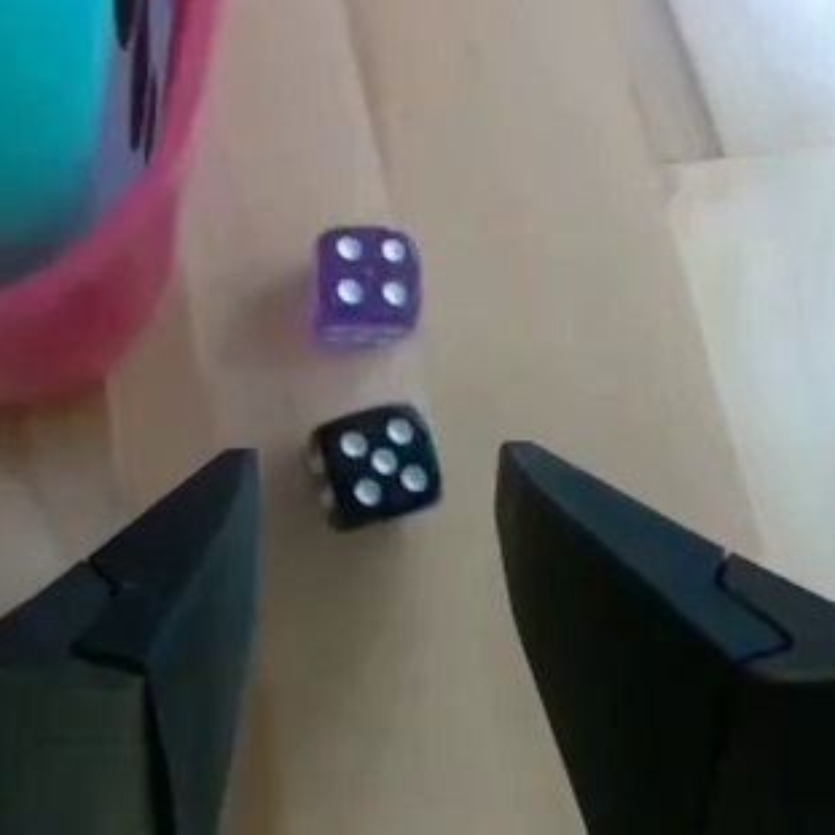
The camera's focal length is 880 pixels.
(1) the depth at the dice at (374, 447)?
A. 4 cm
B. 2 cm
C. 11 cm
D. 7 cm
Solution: C. 11 cm
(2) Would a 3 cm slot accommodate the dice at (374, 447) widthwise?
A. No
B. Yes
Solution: B. Yes
